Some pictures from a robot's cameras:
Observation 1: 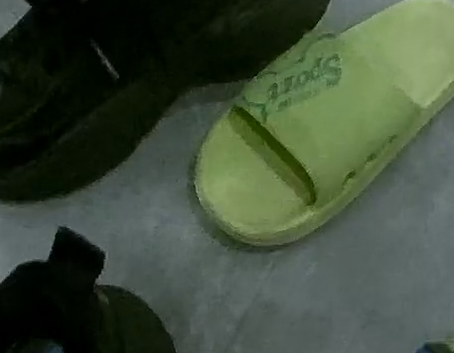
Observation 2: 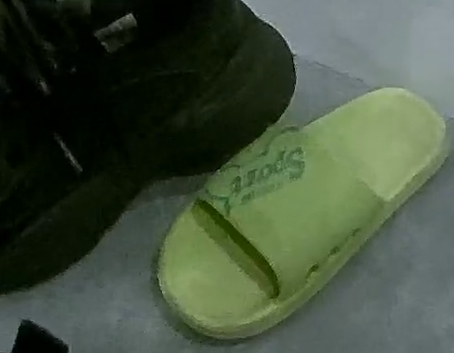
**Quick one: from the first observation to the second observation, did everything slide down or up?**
down

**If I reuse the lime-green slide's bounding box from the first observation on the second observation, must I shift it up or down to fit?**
down

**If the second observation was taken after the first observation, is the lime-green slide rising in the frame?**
no

